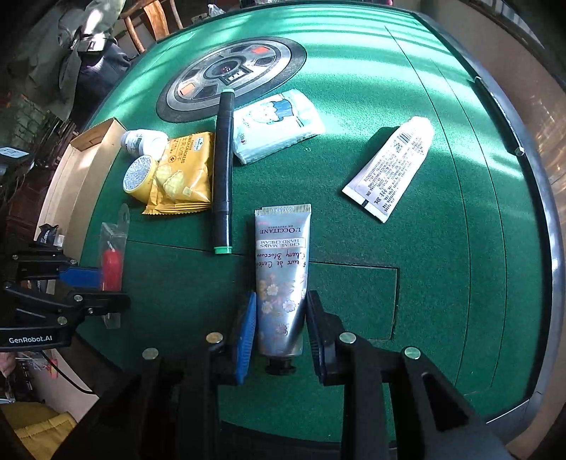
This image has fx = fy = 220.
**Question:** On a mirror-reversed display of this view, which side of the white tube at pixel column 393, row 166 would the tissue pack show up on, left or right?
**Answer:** Right

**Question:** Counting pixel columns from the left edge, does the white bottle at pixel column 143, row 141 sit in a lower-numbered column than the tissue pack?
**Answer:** Yes

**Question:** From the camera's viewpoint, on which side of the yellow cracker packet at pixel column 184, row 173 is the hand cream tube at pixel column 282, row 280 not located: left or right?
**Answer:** Left

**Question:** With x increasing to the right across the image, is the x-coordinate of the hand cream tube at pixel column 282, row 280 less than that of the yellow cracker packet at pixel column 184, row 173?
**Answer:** No

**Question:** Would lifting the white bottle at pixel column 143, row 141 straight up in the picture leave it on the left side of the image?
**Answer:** Yes

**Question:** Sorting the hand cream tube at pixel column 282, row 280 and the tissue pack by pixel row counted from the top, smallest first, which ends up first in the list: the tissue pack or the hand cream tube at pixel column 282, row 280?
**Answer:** The tissue pack

